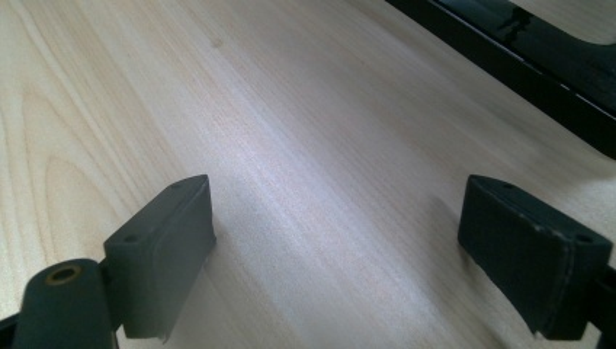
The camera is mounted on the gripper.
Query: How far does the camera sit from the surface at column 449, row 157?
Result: Estimated at 115 millimetres.
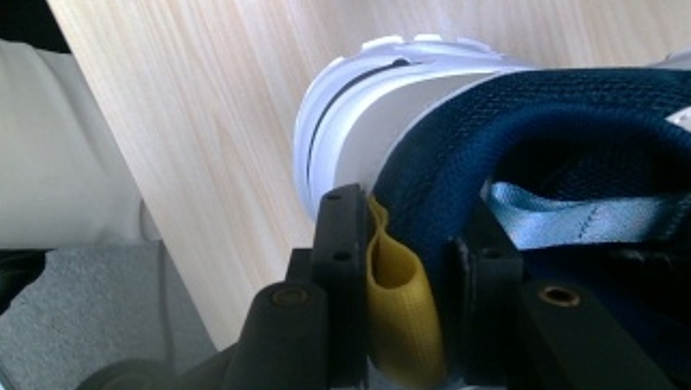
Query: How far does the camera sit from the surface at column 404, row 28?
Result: Estimated at 299 millimetres.
